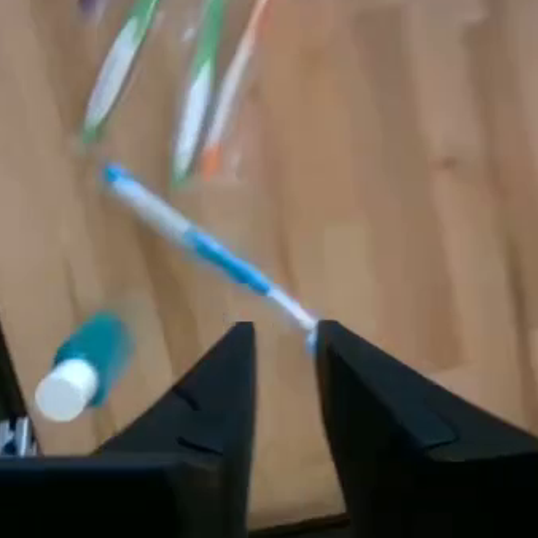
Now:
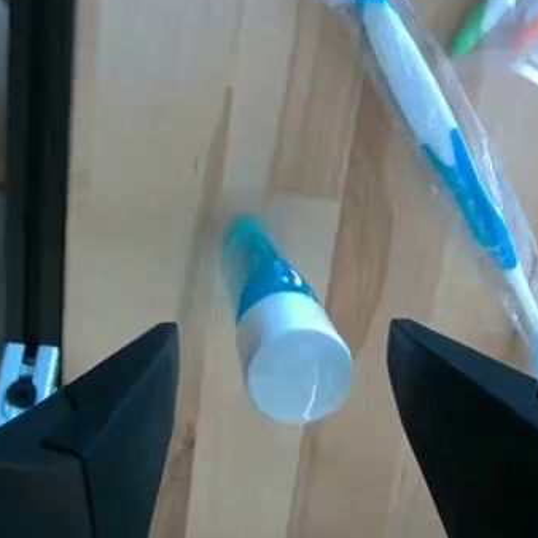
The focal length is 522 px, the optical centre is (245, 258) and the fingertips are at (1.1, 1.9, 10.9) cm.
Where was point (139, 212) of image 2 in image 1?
[42, 327]
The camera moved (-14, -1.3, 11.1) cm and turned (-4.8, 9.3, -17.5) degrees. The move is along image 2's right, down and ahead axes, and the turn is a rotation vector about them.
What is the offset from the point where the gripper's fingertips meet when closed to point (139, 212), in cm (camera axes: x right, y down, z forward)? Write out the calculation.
In image 1: (42, 327)
Lens distortion: small
Corrected for the turn = (42, 327) rotated by (4.8, -9.3, 17.5) degrees = (-67, 205)
Shift in x = -67 - 139 = -206 px
Pixels from centre = -67 - 245 = -312 px
Depth = (focal length * move right - pixels from centre * move ahead) / shift = (522 * (-14) - (-312) * 11.1) / (-206) = (-7308 - (-3463.2)) / (-206) = -3844.8 / (-206) = 18.7 cm
Right of the camera = (x - centre x) * depth / focal length = (139 - 245) * 18.7 / 522 = -3.8 cm
Down from the camera = (y - centre y) * depth / focal length = (212 - 258) * 18.7 / 522 = -1.6 cm
From the fingertips = (right, down, depth) - fingertips = (-3.8, -1.6, 18.7) - (1.1, 1.9, 10.9) = (-4.9, -3.5, 7.8) cm
Would the fingertips close on that exact spot? no
